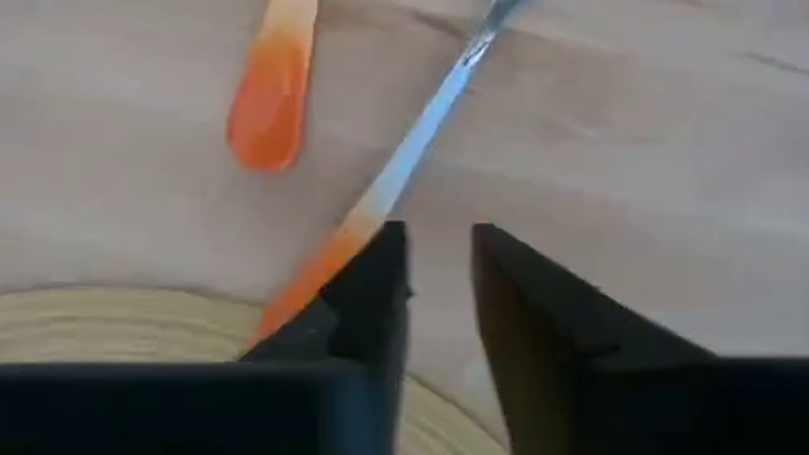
### Can you confirm the jaws are lined up with the fork located at 446,105 to within 1.2 inches?
Yep.

